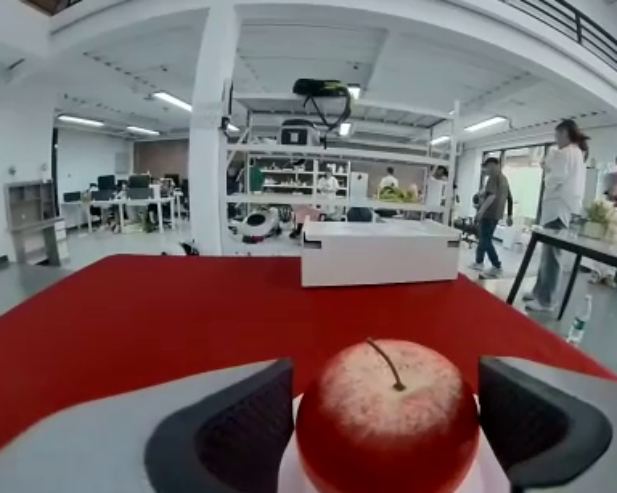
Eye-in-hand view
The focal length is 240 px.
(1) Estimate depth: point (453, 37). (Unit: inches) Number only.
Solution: 58.8
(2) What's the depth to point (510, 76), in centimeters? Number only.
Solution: 205.7
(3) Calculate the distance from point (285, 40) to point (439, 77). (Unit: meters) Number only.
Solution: 2.211
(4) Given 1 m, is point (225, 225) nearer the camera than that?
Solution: no
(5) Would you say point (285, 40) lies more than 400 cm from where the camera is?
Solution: no
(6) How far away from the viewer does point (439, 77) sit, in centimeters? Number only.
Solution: 275.7
